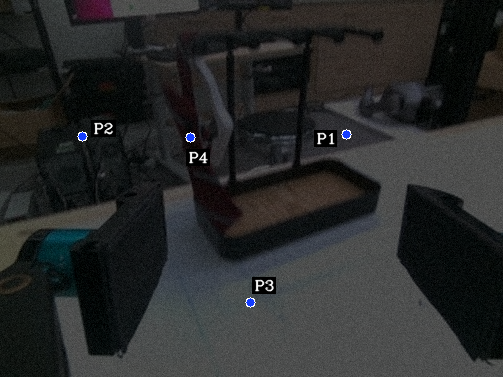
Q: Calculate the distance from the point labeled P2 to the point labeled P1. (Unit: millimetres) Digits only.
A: 1675
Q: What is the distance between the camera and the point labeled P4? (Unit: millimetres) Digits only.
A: 285
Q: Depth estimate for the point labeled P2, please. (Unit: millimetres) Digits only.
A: 1561
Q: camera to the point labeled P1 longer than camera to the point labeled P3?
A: yes
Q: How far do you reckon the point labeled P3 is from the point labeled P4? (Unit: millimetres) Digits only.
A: 146
